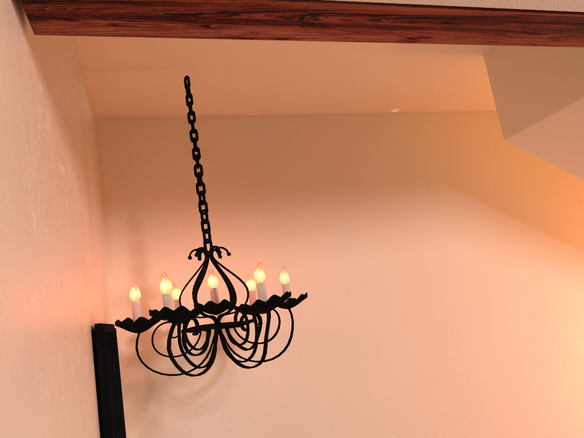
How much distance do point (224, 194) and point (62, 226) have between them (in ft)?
3.80

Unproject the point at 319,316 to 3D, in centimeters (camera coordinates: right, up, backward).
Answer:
(12, -33, -218)

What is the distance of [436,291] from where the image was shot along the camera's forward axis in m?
2.34

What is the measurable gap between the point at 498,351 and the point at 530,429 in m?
0.39

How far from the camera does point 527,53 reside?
1.79m

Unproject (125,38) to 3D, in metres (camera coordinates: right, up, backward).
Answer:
(-0.52, 0.63, -1.59)

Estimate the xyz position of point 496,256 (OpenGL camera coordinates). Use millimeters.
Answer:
(994, -86, -2457)

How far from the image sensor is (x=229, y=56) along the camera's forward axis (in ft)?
5.83

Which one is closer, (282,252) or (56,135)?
(56,135)

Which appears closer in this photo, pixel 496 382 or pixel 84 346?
pixel 84 346

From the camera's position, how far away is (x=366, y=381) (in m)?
2.18

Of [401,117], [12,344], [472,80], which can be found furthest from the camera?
[401,117]

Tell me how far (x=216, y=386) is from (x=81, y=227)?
96cm

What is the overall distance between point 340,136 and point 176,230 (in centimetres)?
89

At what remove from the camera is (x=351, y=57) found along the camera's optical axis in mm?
1894

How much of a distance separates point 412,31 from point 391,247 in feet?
4.48

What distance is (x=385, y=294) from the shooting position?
2.27 m

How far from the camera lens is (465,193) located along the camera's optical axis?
8.17 ft

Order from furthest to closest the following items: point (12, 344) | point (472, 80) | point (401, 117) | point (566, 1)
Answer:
1. point (401, 117)
2. point (472, 80)
3. point (566, 1)
4. point (12, 344)

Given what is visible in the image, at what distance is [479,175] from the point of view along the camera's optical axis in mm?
2535

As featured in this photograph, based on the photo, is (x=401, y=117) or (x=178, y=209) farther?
(x=401, y=117)

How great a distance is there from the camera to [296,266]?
2.19 m

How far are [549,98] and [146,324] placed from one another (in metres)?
1.51
